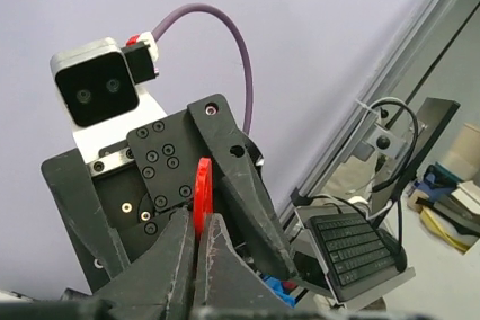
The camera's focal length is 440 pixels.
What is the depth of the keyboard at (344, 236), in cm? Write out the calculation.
Real size ≈ 12.5 cm
Edges: (333, 214), (365, 278)
Size in pixels = √((365 − 333)² + (278 − 214)²) = 72 px
Distance = focal length × real size / size in pixels = 440 × 12.5 / 72 = 76.4 cm
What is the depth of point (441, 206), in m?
2.628
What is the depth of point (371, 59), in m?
0.731
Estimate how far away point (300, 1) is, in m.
0.678
